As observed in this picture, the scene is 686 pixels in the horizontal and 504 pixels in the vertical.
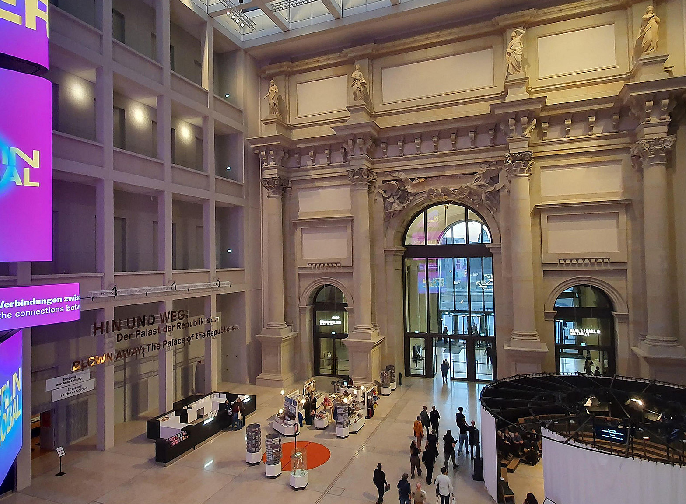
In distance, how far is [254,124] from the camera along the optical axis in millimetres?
22032

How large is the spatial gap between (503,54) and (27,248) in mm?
18356

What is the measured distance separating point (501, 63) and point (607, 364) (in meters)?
13.0

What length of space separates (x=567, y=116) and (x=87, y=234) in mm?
18347

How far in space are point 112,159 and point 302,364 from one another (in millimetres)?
12290

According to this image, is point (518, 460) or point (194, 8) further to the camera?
point (194, 8)

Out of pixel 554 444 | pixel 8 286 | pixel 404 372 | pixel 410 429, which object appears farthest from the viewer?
pixel 404 372

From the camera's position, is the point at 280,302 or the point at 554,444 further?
the point at 280,302

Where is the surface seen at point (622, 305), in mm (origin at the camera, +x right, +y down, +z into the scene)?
(10556, 2026, 16700)

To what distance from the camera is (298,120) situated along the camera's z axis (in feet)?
71.5

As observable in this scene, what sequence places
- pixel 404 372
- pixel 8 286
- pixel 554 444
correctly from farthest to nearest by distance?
pixel 404 372
pixel 8 286
pixel 554 444

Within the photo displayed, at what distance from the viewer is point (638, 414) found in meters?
10.8

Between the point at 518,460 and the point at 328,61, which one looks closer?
the point at 518,460

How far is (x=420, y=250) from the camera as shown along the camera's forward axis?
20.7m

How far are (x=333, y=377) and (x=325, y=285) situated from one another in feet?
14.7

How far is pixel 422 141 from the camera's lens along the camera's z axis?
64.0 ft

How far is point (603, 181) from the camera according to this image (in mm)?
17115

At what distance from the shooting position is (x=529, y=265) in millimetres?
17167

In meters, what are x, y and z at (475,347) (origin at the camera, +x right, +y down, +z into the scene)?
(5.93, 4.29, 19.73)

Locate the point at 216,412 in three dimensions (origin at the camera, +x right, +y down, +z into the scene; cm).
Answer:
(-437, 556, 1504)

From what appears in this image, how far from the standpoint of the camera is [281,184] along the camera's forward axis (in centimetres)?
2115

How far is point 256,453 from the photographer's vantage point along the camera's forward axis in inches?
486

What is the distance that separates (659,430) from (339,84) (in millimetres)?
18012
